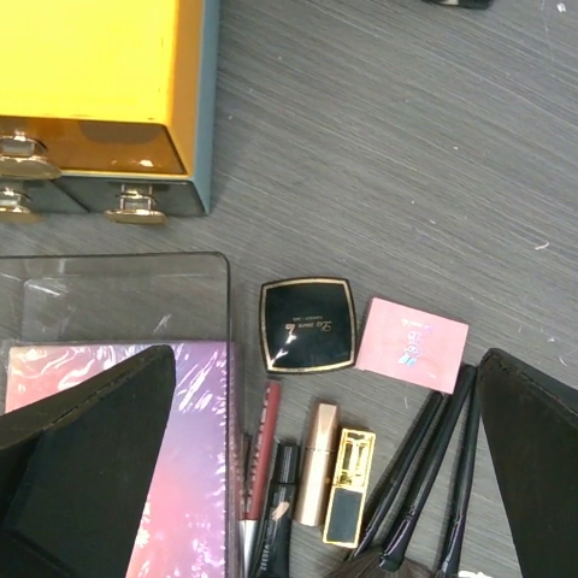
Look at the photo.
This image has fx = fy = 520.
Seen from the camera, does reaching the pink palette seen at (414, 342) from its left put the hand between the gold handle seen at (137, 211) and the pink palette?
yes
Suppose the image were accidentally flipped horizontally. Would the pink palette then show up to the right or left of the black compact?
left
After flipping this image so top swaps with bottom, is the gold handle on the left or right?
left
